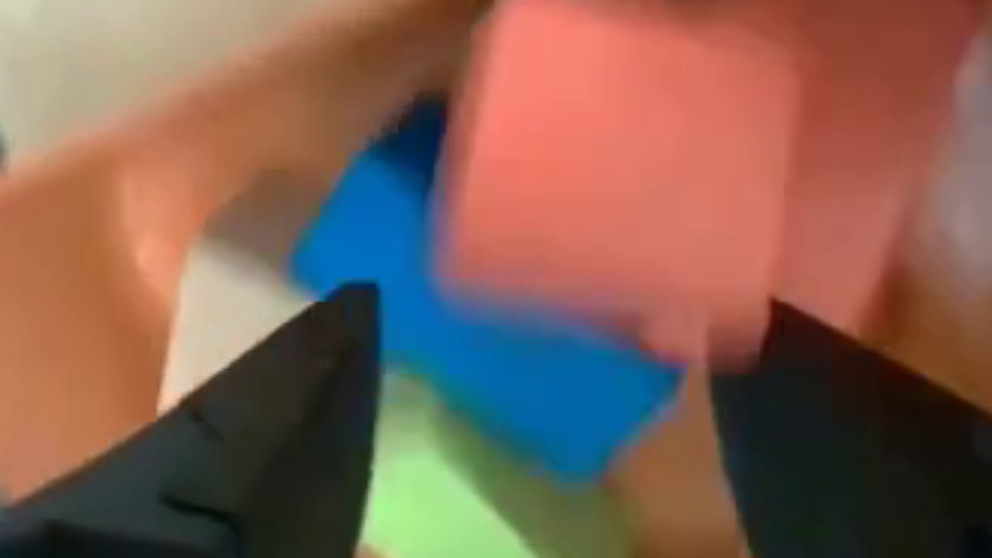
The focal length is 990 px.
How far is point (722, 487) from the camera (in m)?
0.191
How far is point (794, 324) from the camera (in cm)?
9.1
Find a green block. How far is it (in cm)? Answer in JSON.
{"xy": [502, 541], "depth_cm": 16.9}
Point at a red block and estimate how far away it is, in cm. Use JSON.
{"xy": [872, 13], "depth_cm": 12.5}
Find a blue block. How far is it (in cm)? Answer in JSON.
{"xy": [562, 390], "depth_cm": 15.2}
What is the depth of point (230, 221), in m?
0.181
